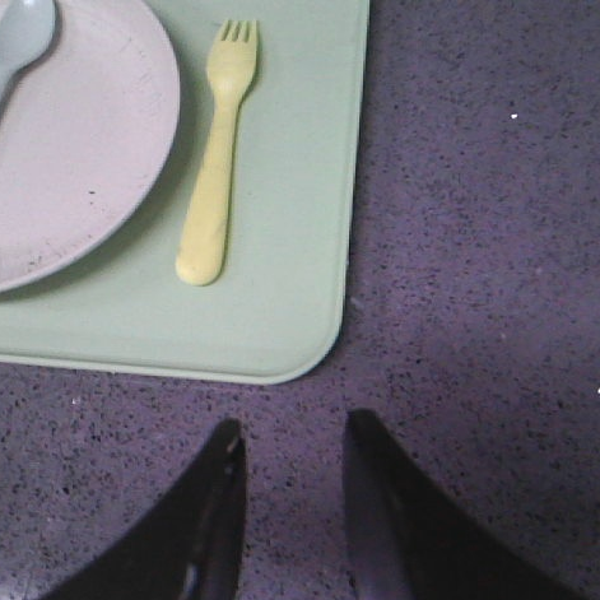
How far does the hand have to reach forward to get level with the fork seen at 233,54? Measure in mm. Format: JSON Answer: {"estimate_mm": 263}
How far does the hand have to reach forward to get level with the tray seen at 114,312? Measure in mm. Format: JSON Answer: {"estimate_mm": 176}
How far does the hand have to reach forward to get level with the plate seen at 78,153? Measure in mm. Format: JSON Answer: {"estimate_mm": 231}
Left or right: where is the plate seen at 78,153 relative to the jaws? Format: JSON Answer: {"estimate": "left"}
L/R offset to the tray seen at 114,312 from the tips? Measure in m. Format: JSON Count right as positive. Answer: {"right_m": -0.088}
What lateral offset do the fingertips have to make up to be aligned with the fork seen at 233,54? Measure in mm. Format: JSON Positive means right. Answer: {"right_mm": -35}
